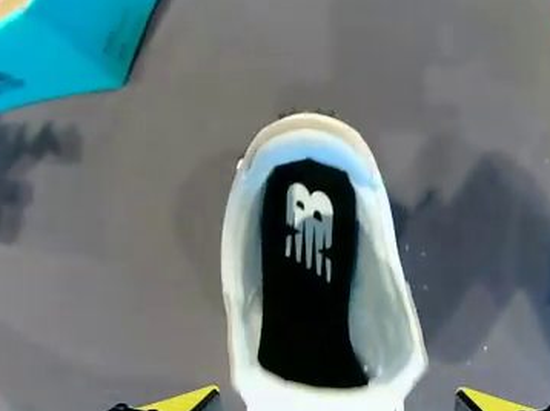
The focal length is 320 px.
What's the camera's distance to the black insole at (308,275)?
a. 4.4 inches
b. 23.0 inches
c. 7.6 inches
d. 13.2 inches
c

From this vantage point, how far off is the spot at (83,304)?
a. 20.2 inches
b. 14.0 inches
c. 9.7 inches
c

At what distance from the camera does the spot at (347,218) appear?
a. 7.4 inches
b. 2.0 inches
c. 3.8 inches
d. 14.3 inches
a

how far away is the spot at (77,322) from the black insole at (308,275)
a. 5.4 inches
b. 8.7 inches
b

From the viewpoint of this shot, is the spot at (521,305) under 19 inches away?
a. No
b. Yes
b

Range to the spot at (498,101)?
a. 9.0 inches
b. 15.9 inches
a

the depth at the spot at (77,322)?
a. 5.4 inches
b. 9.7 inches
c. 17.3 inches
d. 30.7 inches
b

